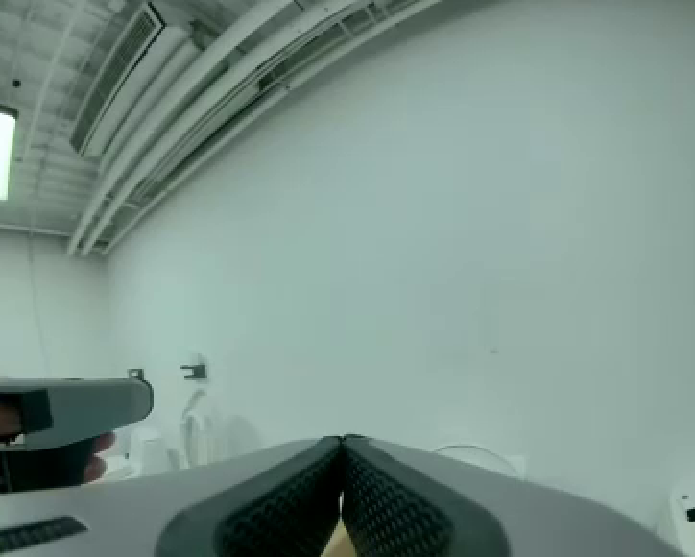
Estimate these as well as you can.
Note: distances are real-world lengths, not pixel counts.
- Distance (the spot at pixel (486, 95), the spot at pixel (229, 427)): 2.16 metres
- direct distance the spot at pixel (319, 177)–the spot at pixel (348, 289): 0.59 metres
- farther item, the spot at pixel (169, 350) vs the spot at pixel (348, 289): the spot at pixel (169, 350)
- estimated depth of the spot at pixel (229, 427): 1.56 metres
- measured distance the spot at pixel (208, 398) to the spot at pixel (169, 350): 0.60 metres
